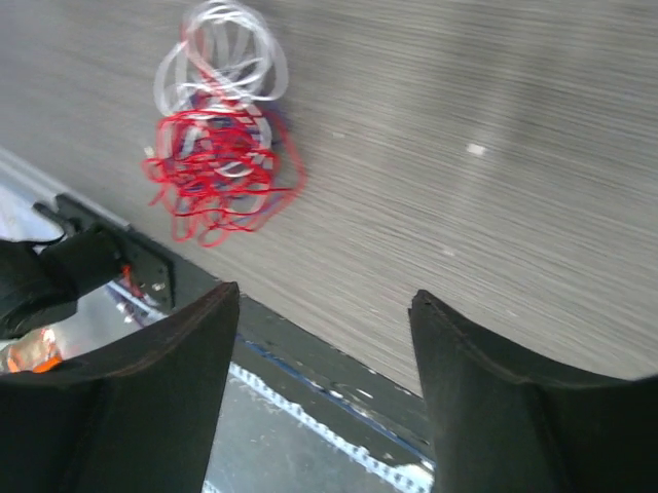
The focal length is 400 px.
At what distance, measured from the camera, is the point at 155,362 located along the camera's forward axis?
0.079m

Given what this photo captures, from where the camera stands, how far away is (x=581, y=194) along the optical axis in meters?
0.183

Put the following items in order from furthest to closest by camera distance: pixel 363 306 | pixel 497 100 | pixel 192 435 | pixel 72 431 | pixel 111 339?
pixel 111 339 > pixel 363 306 > pixel 497 100 > pixel 192 435 > pixel 72 431

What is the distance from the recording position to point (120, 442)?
0.218 ft

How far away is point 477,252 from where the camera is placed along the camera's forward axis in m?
0.224

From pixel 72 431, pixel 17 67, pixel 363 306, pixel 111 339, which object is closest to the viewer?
pixel 72 431

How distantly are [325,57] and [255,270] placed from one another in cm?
18.4

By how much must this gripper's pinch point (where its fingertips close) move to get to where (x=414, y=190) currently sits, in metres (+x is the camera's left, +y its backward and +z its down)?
(-0.050, -0.078, -0.049)

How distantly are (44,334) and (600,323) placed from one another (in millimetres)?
938

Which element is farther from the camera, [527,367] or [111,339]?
[111,339]

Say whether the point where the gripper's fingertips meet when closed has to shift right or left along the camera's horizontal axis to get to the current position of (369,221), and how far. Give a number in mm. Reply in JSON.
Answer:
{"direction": "right", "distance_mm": 27}

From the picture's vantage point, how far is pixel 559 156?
181mm

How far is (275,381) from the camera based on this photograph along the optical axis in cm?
39.8

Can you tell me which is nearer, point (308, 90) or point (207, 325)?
point (207, 325)

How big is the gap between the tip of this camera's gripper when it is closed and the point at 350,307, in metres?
0.153

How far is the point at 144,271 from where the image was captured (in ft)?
1.427

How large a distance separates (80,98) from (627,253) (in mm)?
435

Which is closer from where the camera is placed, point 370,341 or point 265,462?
point 370,341

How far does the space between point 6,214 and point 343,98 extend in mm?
651

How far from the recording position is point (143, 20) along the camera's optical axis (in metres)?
0.282

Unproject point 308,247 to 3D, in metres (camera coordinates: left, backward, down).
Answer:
(0.016, -0.294, 0.001)

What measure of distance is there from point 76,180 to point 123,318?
0.196m

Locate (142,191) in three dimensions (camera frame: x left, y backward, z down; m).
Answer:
(0.179, -0.382, -0.052)

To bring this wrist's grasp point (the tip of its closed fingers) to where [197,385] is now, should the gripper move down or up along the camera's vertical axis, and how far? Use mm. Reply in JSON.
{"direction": "down", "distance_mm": 18}

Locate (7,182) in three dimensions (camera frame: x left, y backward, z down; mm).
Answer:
(454, -560, -90)

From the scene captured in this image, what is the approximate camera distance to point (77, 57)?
0.343 meters

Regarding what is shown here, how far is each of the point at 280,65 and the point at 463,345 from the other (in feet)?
0.677
